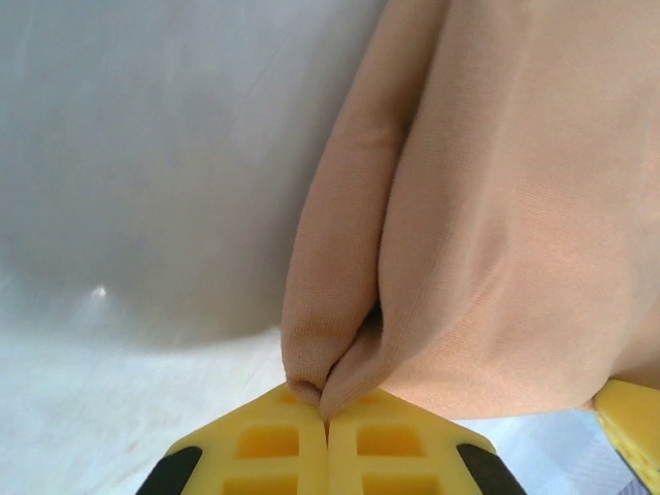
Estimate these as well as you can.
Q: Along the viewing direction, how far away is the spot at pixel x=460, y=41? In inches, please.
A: 2.9 in
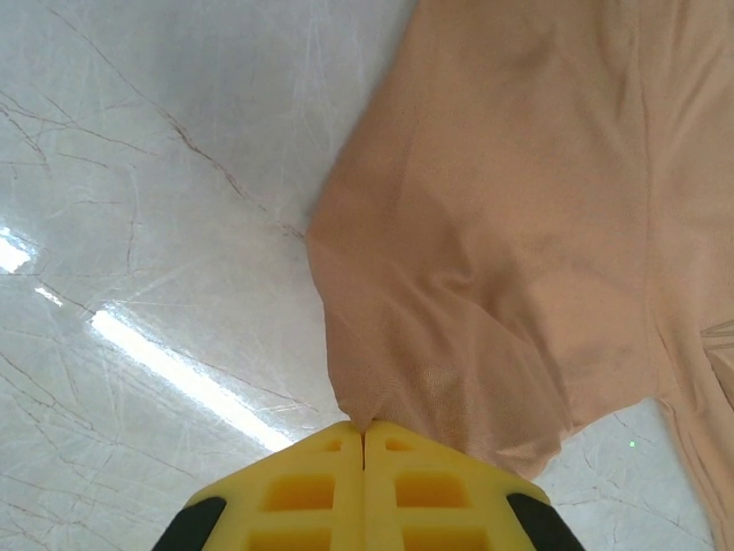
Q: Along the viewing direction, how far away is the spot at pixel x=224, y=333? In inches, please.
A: 5.2 in
